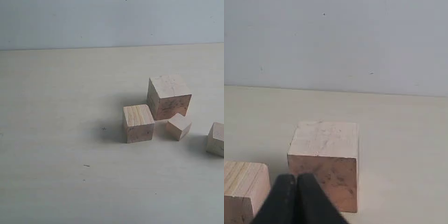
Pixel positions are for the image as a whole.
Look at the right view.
### How far are the pincers' tips from the largest cube at (324, 163)? (Unit: centimeters) Round it. Don't use digits.
Twenty-six centimetres

